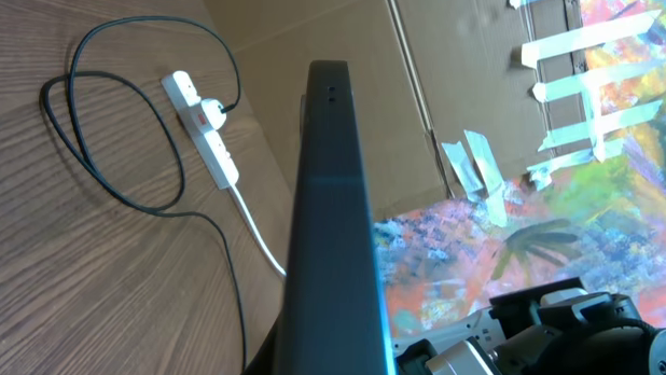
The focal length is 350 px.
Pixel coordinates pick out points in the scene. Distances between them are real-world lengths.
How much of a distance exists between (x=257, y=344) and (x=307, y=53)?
0.706 m

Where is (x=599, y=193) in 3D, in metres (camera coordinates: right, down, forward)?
(0.799, 0.018, 1.044)

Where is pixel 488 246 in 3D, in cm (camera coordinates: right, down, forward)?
(49.6, 18.7, 111.6)

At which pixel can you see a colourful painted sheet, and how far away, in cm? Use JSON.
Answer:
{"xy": [590, 208], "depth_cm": 106.1}

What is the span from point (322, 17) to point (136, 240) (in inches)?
28.69

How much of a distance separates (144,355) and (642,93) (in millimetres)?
1257

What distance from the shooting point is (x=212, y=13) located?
89.3 centimetres

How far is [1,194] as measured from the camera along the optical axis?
0.268 meters

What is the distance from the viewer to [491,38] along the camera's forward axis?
89.6 centimetres

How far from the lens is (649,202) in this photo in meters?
1.049

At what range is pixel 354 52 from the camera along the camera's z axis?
3.003ft

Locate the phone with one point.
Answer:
(330, 230)

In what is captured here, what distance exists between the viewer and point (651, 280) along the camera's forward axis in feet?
3.742

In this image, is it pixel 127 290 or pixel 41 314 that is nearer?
pixel 41 314

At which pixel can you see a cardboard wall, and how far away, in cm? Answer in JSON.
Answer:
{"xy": [342, 36], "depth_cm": 90.2}

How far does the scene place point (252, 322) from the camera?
572mm

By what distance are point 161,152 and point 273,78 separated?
0.527 metres

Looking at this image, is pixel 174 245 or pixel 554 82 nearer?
pixel 174 245

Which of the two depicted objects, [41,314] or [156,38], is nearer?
[41,314]

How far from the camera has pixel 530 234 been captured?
1098mm
